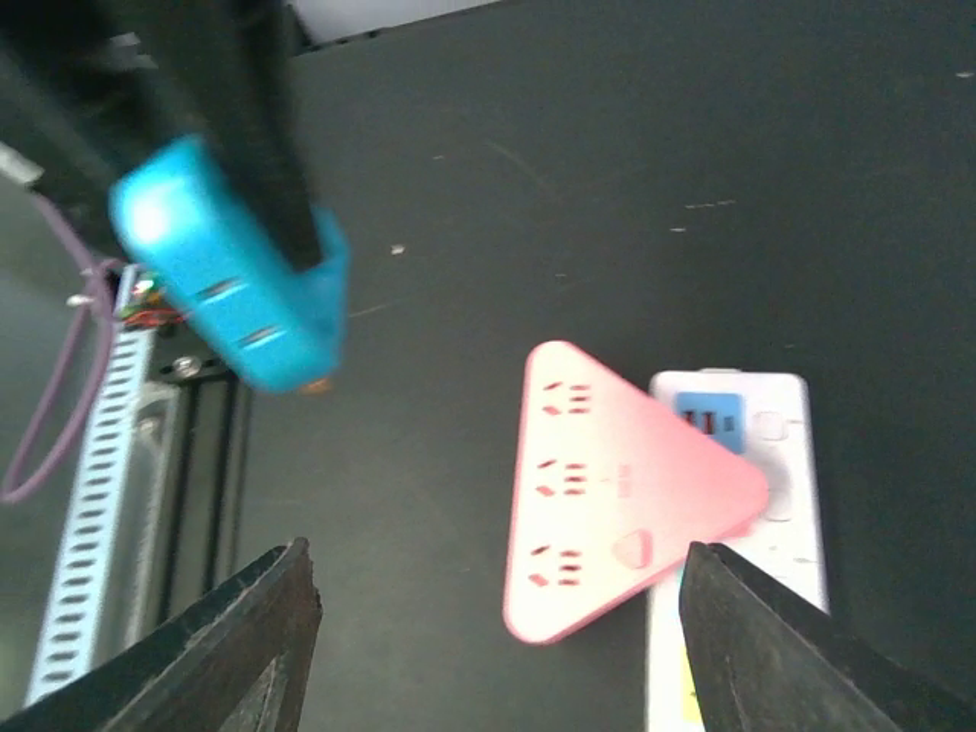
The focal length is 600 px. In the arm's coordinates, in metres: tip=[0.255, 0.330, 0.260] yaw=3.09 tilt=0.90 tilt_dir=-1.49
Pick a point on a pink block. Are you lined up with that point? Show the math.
Pink block: pixel (621, 484)
Spot straight below the gripper: (567, 622)
Error right in the image ~ 0.029 m
Error up in the image ~ 0.062 m
Image right, in the arm's axes = (cos(yaw), sin(yaw)) = (cos(3.09), sin(3.09)) = (-0.999, 0.052)
Image up, in the arm's axes = (-sin(yaw), cos(yaw)) = (-0.052, -0.999)
Move = error right * image right + error up * image up = 0.029 * (-0.999, 0.052) + 0.062 * (-0.052, -0.999) = (-0.032, -0.060) m
New position = tip + move = (0.255, 0.330) + (-0.032, -0.060) = (0.223, 0.270) m
Distance to move = sqrt((-0.032)**2 + (-0.060)**2) = 0.068 m
Lined up (within 0.02 m)? 0.068 >= 0.02, so no
